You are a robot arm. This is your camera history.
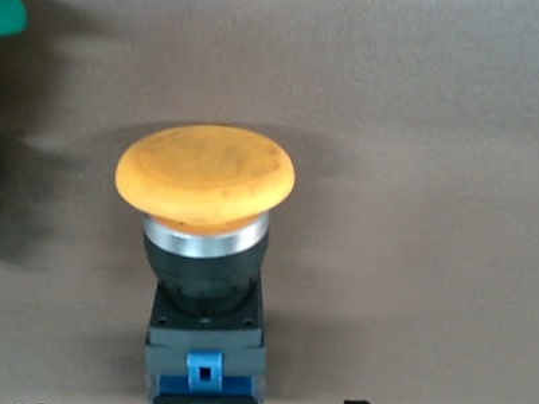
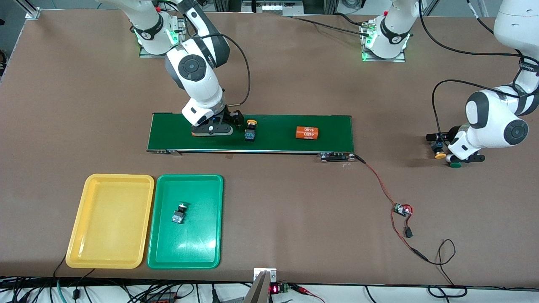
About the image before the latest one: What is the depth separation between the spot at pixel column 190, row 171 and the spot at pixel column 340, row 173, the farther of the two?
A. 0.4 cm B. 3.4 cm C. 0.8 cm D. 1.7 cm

B

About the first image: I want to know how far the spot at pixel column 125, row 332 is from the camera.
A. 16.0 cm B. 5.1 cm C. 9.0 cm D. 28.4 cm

A

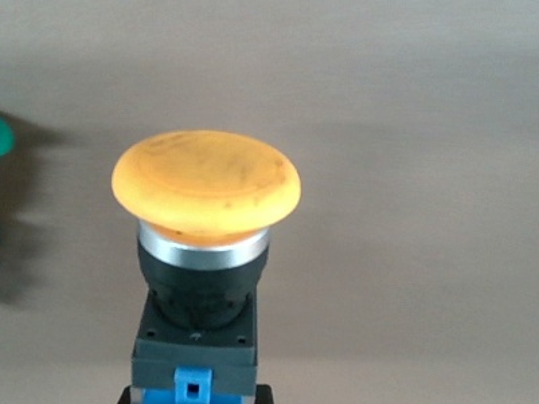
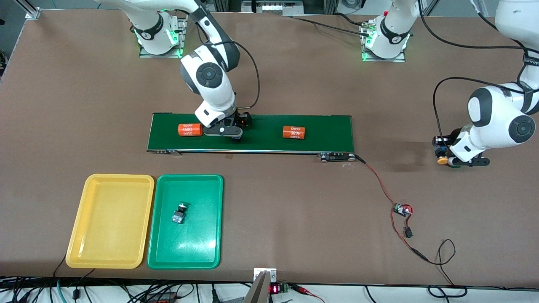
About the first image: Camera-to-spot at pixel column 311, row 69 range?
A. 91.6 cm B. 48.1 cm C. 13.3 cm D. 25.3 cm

C

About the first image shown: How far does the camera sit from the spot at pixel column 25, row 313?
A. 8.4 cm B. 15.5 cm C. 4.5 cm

B

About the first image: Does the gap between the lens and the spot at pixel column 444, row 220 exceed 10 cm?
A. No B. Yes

B

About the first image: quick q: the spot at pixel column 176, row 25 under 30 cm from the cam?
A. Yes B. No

A

